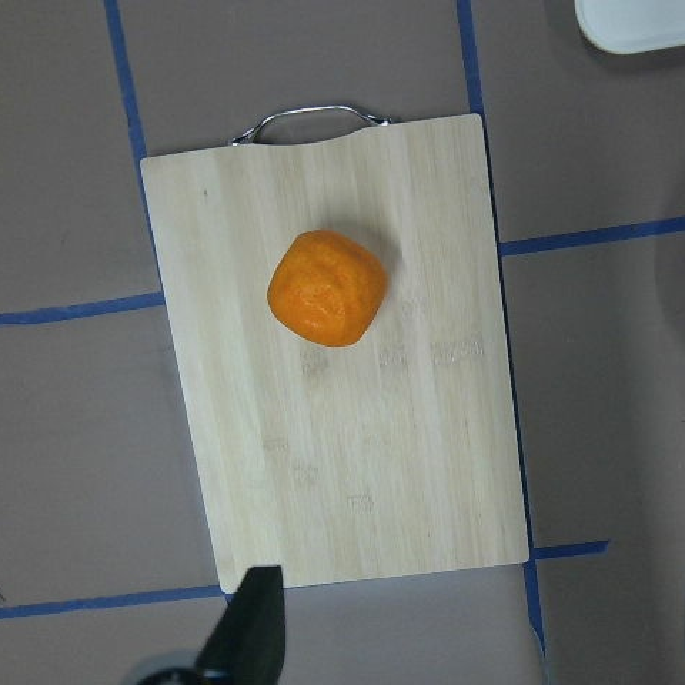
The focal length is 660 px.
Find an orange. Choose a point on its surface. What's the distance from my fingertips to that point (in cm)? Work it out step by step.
Where the fingertips would meet: at (480, 582), depth ≈ 16.0 cm
Orange: at (328, 284), depth ≈ 40.3 cm
Ahead = object depth - fingertip depth = 40.3 - 16.0 = 24.3 cm
Right of the fingertips ≈ -7.3 cm
Down from the fingertips ≈ -9.4 cm
Straight-line distance = sqrt(ahead^2 + right^2 + down^2) = sqrt(24.3^2 + (-7.3)^2 + (-9.4)^2) = 27.1 cm
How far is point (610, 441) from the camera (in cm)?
49.8
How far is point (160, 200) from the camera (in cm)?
46.8
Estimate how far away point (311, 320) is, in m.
0.406
